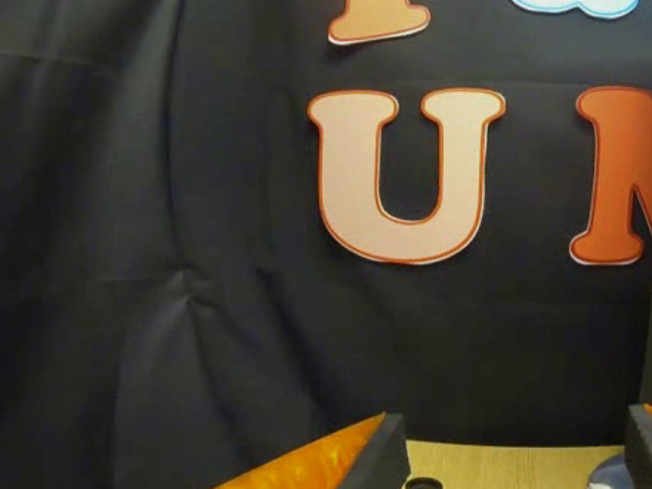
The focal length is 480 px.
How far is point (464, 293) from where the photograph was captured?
70.6cm

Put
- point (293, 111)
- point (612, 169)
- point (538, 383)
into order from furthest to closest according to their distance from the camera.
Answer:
point (293, 111) > point (538, 383) > point (612, 169)

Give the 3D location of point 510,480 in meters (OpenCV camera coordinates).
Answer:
(0.239, 0.419, 0.601)

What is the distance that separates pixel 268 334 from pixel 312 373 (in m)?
0.113

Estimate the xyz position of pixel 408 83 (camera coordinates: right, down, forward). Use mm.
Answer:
(120, -290, 705)

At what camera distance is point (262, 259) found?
86.7cm

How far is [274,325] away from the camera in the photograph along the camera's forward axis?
88.3 centimetres

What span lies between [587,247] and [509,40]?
0.390 metres

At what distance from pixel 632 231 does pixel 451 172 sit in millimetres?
291

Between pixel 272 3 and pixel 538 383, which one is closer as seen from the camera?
pixel 538 383

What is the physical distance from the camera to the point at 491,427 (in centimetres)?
72.8

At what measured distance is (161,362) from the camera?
2.624 ft

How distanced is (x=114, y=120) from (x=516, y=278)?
0.736 meters

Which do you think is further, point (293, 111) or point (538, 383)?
point (293, 111)

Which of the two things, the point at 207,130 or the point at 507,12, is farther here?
the point at 207,130

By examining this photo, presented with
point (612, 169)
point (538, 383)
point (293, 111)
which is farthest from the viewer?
point (293, 111)

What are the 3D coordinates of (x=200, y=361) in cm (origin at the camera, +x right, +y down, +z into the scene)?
(-25.4, 24.6, 86.2)

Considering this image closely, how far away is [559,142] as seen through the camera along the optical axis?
61.1 cm

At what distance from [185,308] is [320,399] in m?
0.315

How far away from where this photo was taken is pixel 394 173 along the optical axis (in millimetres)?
729

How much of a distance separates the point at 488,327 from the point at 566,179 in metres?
0.289

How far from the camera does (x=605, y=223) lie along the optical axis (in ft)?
1.922

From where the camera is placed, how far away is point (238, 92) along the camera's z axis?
32.63 inches
